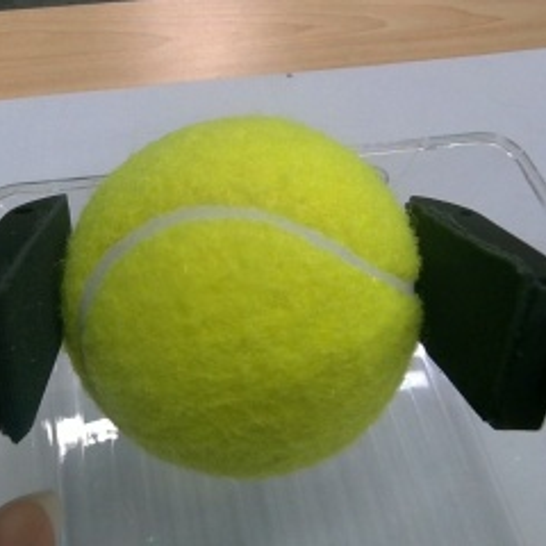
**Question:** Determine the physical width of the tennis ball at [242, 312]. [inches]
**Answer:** 2.6 in

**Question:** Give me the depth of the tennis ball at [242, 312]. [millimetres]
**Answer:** 80 mm

